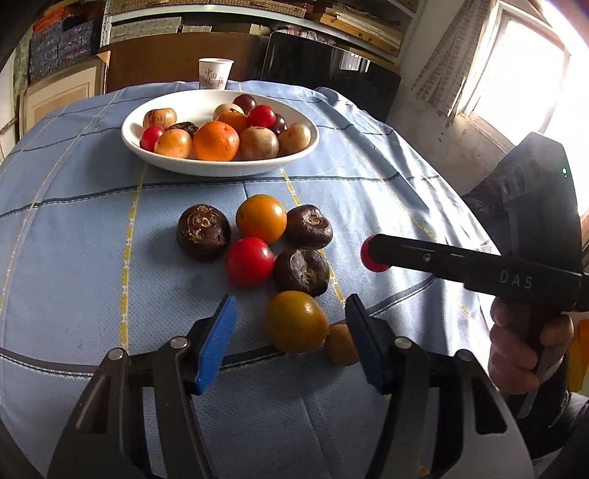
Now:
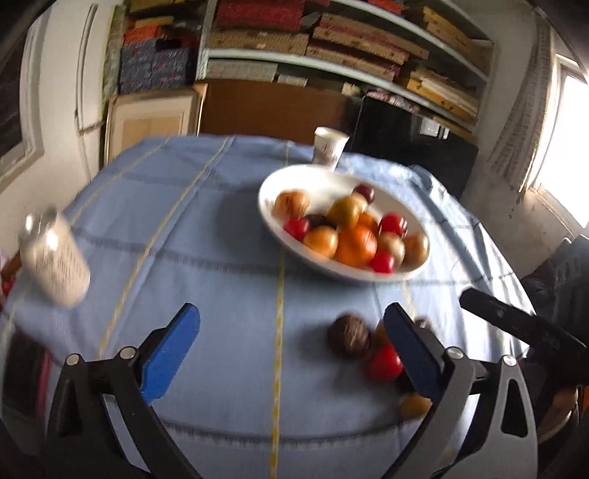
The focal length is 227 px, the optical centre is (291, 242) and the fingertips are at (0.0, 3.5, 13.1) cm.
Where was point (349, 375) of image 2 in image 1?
[207, 280]
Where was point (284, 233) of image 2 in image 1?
[140, 146]
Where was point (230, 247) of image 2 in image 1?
[98, 177]
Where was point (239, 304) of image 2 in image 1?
[96, 226]
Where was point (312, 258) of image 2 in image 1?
[167, 162]
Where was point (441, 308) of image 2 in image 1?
[342, 200]
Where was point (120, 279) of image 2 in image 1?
[11, 240]
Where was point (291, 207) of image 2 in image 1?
[152, 122]
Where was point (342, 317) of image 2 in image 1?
[187, 209]
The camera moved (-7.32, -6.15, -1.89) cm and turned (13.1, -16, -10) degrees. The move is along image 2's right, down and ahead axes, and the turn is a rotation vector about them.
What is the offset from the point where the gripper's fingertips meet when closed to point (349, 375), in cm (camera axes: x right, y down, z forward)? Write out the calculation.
Same point in image 1: (207, 280)
Lens distortion: too large to triangulate
Estimated depth: about 17.0 cm
Right of the camera: about 5.1 cm
Down from the camera: about 11.6 cm
Offset = (right, down, depth) - fingertips = (5.1, 11.6, 17.0) - (0.0, 3.5, 13.1) = (5.1, 8.1, 3.9) cm
Is that point where the fingertips would close? no
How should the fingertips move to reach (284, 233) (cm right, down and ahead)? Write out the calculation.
Same point in image 1: (140, 146)
Lens distortion: too large to triangulate
Estimated depth: about 23.9 cm
Right of the camera = (x - centre x) * depth / focal length = (284 - 291) * 23.9 / 227 = -0.7 cm
Down from the camera = (y - centre y) * depth / focal length = (233 - 242) * 23.9 / 227 = -0.9 cm
Offset = (right, down, depth) - fingertips = (-0.7, -0.9, 23.9) - (0.0, 3.5, 13.1) = (-0.7, -4.4, 10.8) cm
Is that point where the fingertips would close? no
